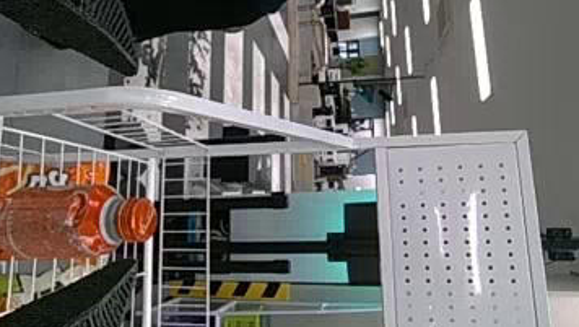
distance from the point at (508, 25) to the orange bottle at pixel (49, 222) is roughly 4.2 m
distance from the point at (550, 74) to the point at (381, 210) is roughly 3.2 m
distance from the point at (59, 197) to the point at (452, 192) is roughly 0.4 m
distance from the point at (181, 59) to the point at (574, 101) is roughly 2.9 m
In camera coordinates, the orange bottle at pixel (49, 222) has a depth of 0.3 m.
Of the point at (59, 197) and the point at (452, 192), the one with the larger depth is the point at (452, 192).
